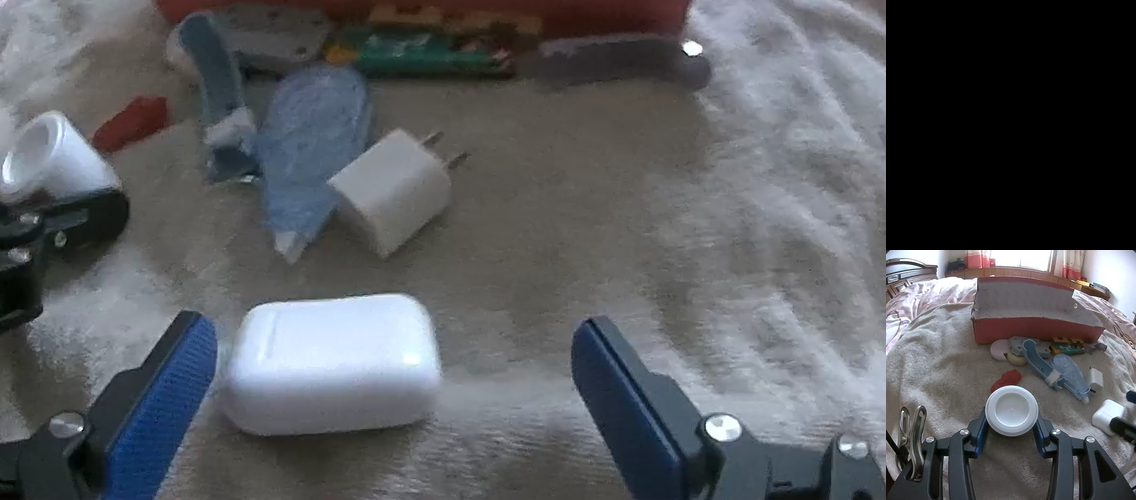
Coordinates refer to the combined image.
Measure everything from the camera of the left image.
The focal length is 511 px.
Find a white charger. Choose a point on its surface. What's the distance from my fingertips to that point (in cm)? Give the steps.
Where the fingertips would meet: pixel (393, 322), depth ≈ 12.9 cm
White charger: pixel (399, 191), depth ≈ 15.0 cm
Ahead = object depth - fingertip depth = 15.0 - 12.9 = 2.1 cm
Right of the fingertips ≈ 0.2 cm
Down from the fingertips ≈ -3.3 cm
Distance = √(ahead² + right² + down²) = √(2.1² + 0.2² + (-3.3)²) = 3.9 cm
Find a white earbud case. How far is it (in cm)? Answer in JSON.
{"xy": [332, 364], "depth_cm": 11.4}
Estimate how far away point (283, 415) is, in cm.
11.0
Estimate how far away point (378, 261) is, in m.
0.16
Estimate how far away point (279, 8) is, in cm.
23.8
